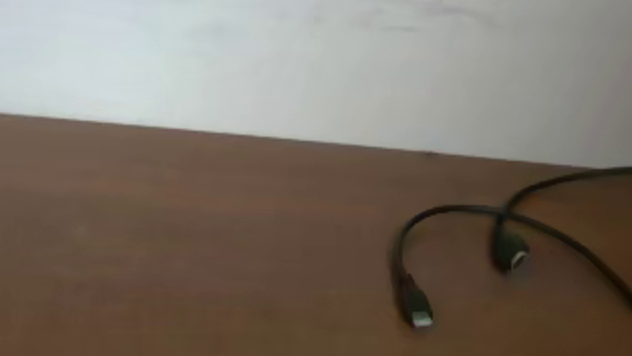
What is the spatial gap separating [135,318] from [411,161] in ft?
1.07

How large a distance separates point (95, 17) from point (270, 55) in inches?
6.45

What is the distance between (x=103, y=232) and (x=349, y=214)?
7.35 inches

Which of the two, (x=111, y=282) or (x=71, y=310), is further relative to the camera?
(x=111, y=282)

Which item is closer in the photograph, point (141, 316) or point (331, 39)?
point (141, 316)

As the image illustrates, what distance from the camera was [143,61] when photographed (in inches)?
23.66

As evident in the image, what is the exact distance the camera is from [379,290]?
0.43 m

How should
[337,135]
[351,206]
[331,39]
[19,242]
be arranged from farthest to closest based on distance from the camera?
[337,135] → [331,39] → [351,206] → [19,242]

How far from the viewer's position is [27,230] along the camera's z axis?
1.449 feet

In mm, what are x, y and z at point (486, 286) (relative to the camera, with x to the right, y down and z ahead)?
(112, 73, 447)

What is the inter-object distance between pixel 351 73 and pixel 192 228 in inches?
8.91

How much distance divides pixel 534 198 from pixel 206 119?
30.3 cm

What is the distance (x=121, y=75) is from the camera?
1.992ft

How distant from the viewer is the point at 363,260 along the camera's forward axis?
459 millimetres

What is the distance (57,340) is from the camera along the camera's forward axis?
0.35 metres

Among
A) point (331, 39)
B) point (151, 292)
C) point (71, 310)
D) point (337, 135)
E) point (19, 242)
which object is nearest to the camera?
point (71, 310)

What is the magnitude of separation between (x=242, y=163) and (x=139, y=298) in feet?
0.69

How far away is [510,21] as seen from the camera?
58.7 centimetres

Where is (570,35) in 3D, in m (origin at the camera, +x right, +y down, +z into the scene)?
(0.217, -0.123, 0.592)

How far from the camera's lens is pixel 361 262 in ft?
1.50

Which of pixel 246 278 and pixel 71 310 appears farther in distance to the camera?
pixel 246 278

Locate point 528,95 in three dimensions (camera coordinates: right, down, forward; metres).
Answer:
(0.190, -0.074, 0.616)

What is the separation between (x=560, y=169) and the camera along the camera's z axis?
0.63 metres
